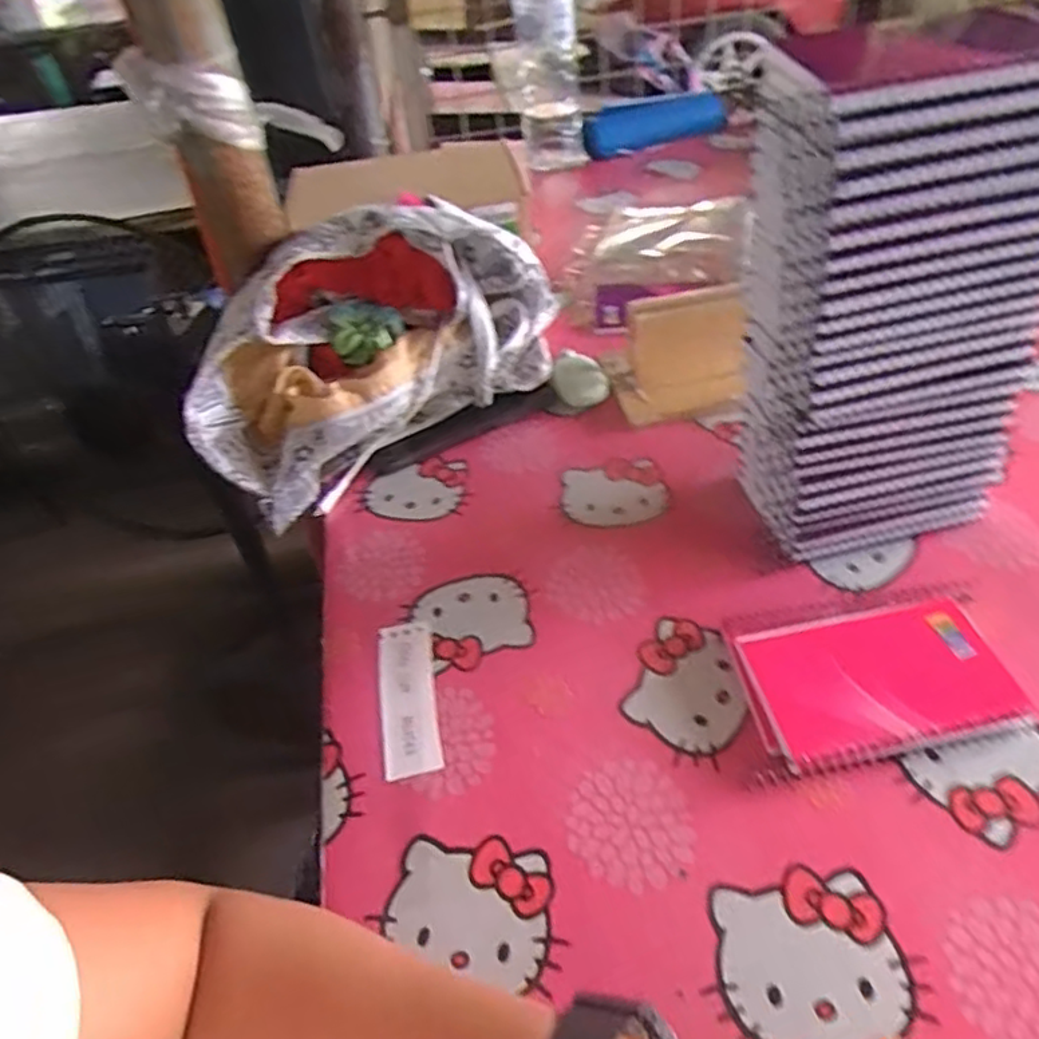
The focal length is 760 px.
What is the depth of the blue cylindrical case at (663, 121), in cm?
110.7
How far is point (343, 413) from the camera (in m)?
0.55
